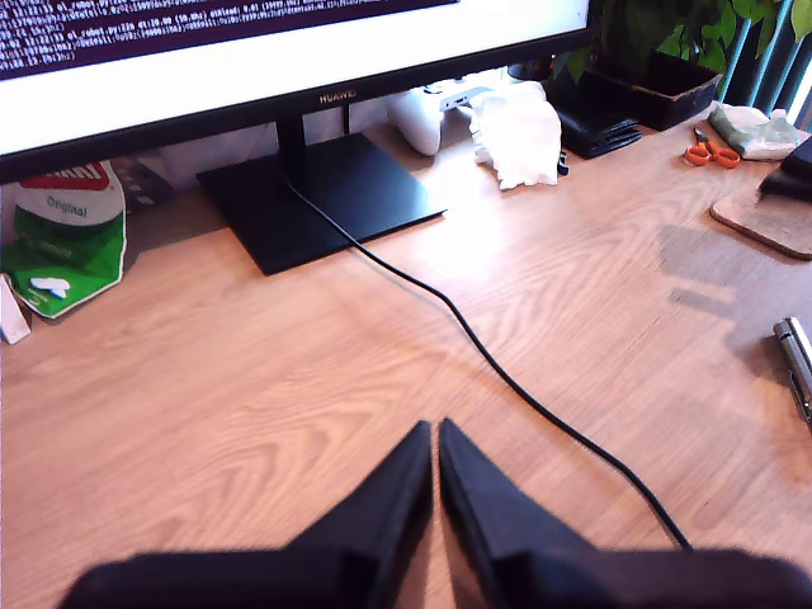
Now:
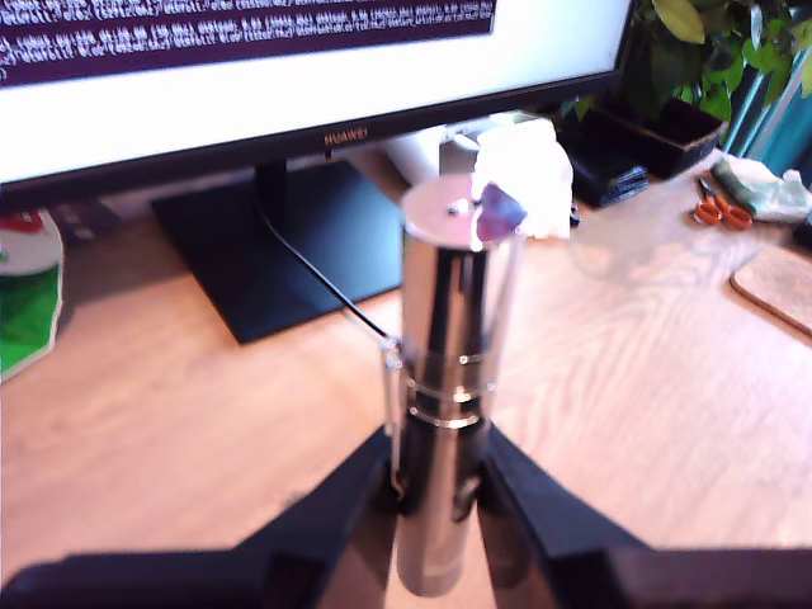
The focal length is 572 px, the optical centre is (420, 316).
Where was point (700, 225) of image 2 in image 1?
[689, 166]
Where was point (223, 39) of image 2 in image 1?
[226, 21]
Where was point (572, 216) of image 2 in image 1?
[561, 164]
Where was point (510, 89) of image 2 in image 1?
[491, 48]
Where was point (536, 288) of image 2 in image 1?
[521, 225]
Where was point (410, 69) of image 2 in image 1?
[389, 36]
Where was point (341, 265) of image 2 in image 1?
[352, 215]
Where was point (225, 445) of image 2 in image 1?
[250, 343]
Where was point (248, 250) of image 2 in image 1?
[273, 206]
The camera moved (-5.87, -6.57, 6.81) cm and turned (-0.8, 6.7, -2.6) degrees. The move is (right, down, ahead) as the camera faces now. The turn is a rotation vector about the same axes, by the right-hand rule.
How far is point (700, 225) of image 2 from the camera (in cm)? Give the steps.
Match in image 1: (689, 166)
Lens distortion: small
With the camera's turn undone = (689, 166) rotated by (0.8, -6.7, 2.6) degrees = (618, 175)
Disparity in x = 618 - 700 = -82 px
Pixels from centre = 618 - 420 = 198 px
Depth = (focal length * move right - pixels from centre * move ahead) / disparity = (572 * (-5.87) - 198 * 6.81) / (-82) = (-3357.64 - 1348.38) / (-82) = -4706.02 / (-82) = 57.4 cm
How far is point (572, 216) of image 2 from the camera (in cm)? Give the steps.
Match in image 1: (561, 164)
Lens distortion: small
With the camera's turn undone = (561, 164) rotated by (0.8, -6.7, 2.6) degrees = (499, 164)
Disparity in x = 499 - 572 = -73 px
Pixels from centre = 499 - 420 = 79 px
Depth = (focal length * move right - pixels from centre * move ahead) / disparity = (572 * (-5.87) - 79 * 6.81) / (-73) = (-3357.64 - 537.99) / (-73) = -3895.63 / (-73) = 53.4 cm
